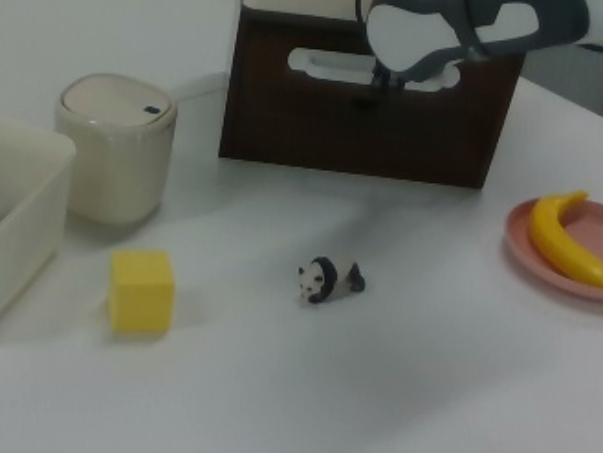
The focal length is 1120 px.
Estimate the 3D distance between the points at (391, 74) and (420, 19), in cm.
25.8
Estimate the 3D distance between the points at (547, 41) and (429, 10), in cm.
12.3
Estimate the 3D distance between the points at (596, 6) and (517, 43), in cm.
7.5
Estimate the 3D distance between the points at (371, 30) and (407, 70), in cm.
5.1
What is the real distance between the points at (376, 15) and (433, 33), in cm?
6.8
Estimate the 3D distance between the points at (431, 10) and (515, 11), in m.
0.095
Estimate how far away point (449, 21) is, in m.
0.951
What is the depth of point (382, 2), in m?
1.019
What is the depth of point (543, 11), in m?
0.863
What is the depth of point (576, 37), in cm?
86.1
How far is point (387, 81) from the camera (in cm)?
123.7
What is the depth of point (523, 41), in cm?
89.6
